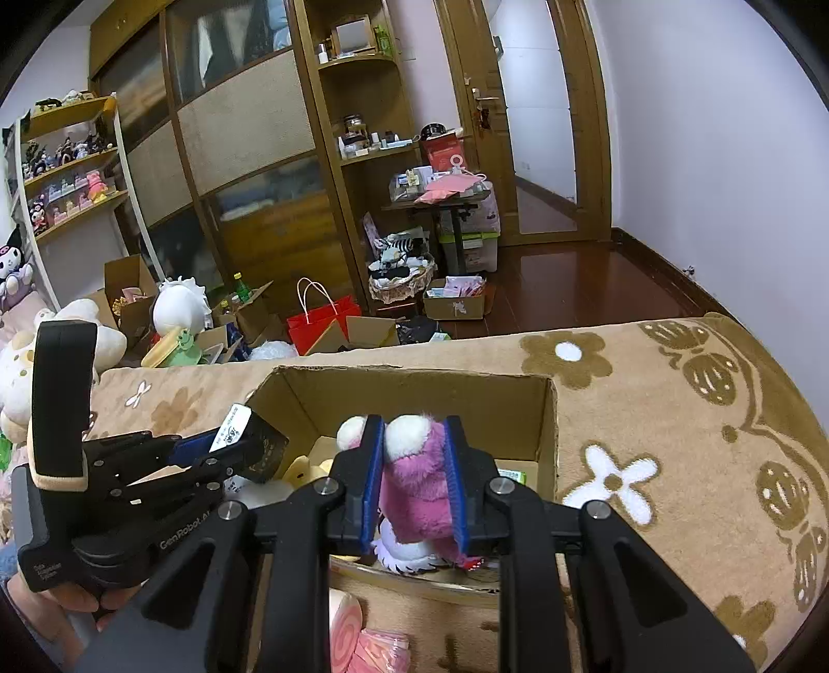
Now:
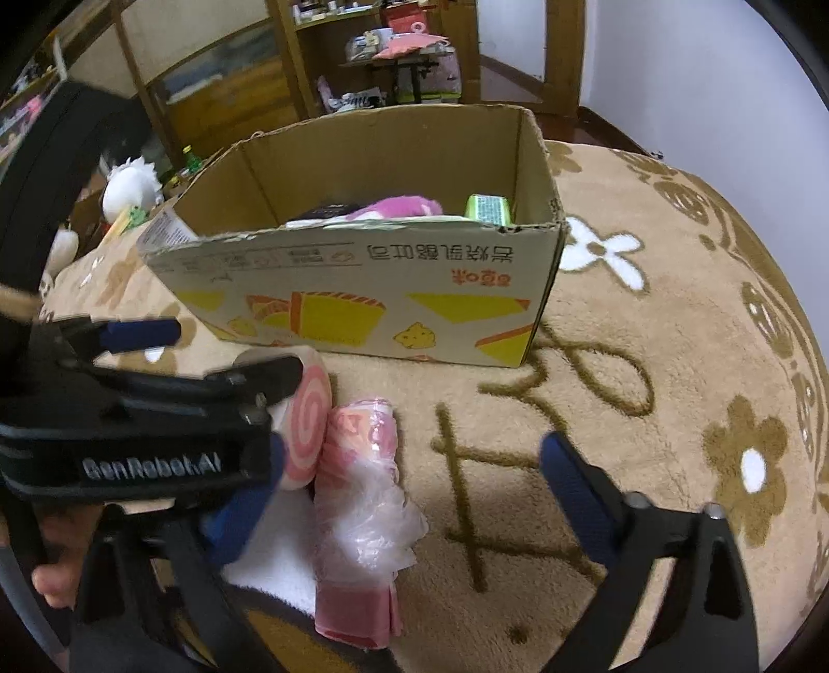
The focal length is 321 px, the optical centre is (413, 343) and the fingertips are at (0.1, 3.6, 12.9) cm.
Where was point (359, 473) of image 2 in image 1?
out of view
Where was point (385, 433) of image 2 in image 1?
[400, 660]
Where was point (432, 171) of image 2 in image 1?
[462, 425]
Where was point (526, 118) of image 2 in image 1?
[551, 388]
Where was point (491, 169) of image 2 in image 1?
[518, 425]
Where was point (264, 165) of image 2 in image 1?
[302, 390]
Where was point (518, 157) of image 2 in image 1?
[543, 422]
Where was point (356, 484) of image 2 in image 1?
out of view
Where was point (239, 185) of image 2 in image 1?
[283, 401]
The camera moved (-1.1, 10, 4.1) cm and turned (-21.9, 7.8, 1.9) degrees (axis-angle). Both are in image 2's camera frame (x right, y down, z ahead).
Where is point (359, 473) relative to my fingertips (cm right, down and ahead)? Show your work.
In image 1: out of view, so can't triangulate
Depth by eye ≈ 14.3 cm
Right of the camera ≈ -2.6 cm
Down from the camera ≈ 6.2 cm
Offset = (right, down, depth) - fingertips = (-2.6, 6.2, 14.3) - (0.1, 3.6, 12.9) = (-2.7, 2.6, 1.4) cm
Between the fingers? no
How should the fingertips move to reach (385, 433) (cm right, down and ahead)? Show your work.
In image 1: (400, 660)
Lens distortion: too large to triangulate
Depth by eye ≈ 15.5 cm
Right of the camera = (x - centre x) · depth / focal length = (385 - 413) · 15.5 / 321 = -1.4 cm
Down from the camera = (y - centre y) · depth / focal length = (433 - 343) · 15.5 / 321 = 4.3 cm
Offset = (right, down, depth) - fingertips = (-1.4, 4.3, 15.5) - (0.1, 3.6, 12.9) = (-1.5, 0.7, 2.6) cm
Between the fingers? no
